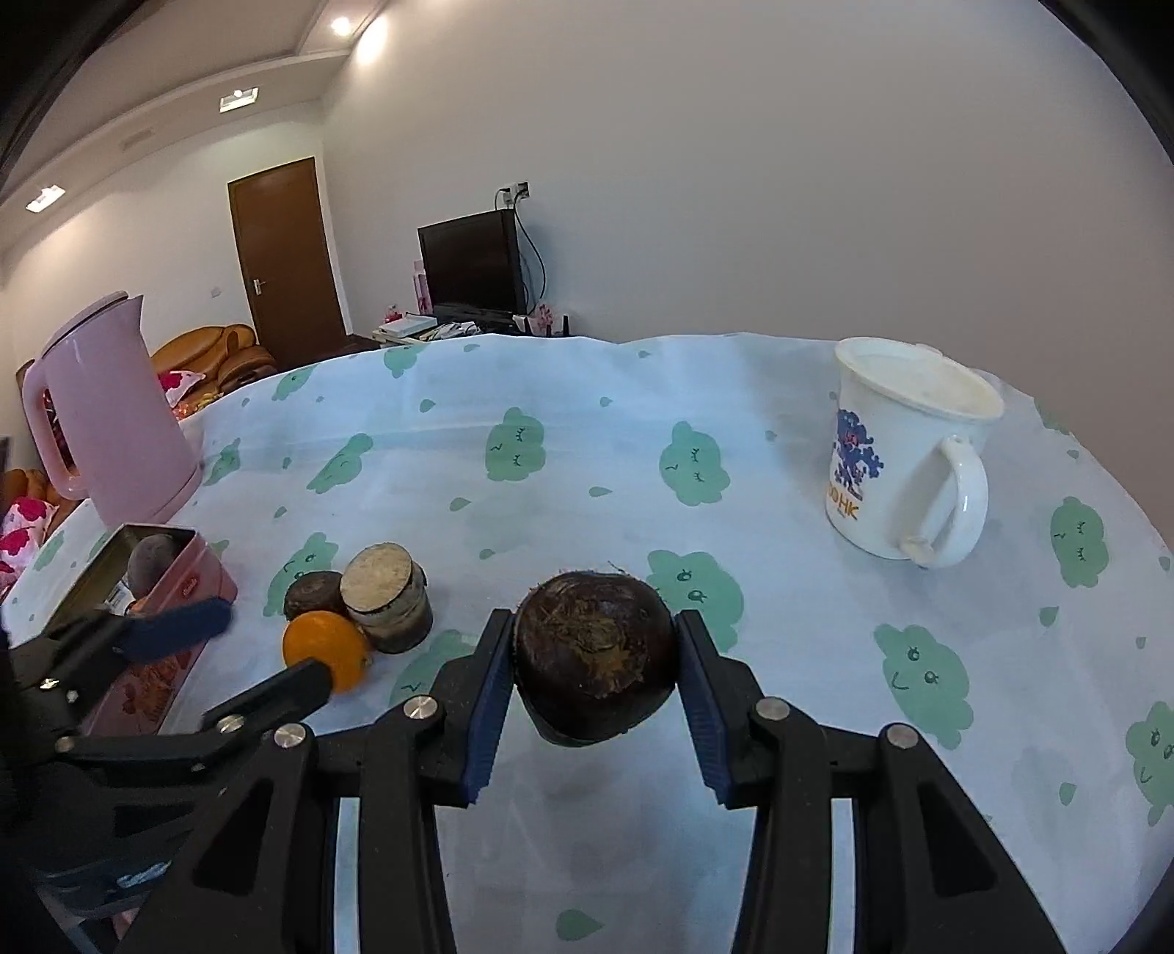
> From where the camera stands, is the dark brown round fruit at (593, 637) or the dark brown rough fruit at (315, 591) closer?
dark brown round fruit
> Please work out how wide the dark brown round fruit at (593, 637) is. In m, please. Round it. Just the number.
0.04
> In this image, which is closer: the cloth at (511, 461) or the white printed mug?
white printed mug
